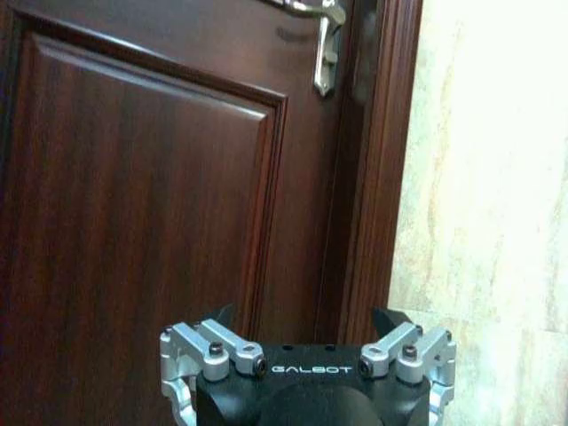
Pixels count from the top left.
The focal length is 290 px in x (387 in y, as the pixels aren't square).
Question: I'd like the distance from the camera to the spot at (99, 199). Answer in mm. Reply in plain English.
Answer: The camera sees the spot at (99, 199) at a depth of 475 mm.

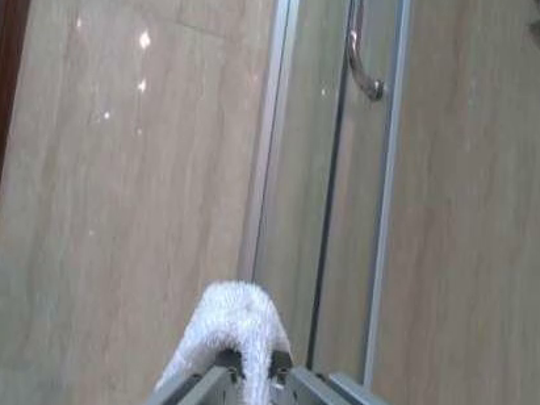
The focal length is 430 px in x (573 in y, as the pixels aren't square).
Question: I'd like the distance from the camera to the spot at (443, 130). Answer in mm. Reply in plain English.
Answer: The camera sees the spot at (443, 130) at a depth of 1081 mm.

